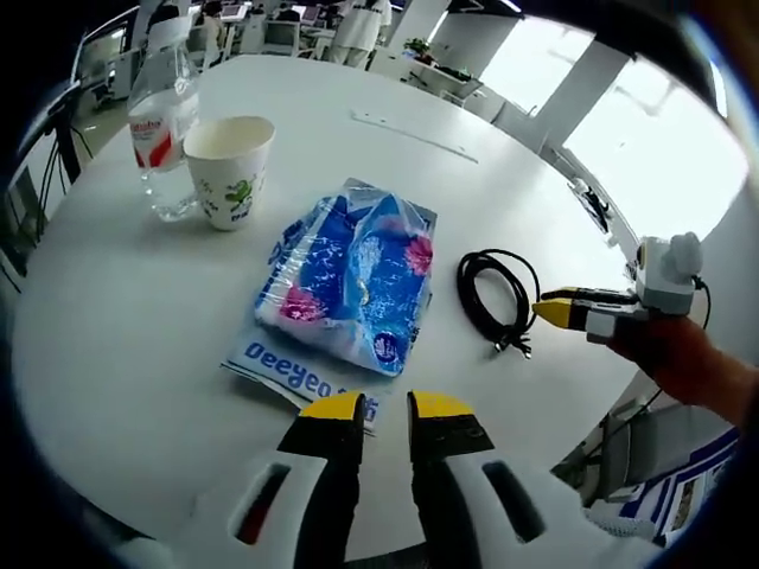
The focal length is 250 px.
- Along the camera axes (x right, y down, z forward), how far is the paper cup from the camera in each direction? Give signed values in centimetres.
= (-13.2, -11.2, 15.6)
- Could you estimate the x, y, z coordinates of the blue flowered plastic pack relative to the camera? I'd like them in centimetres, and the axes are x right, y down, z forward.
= (-2.4, 0.5, 15.1)
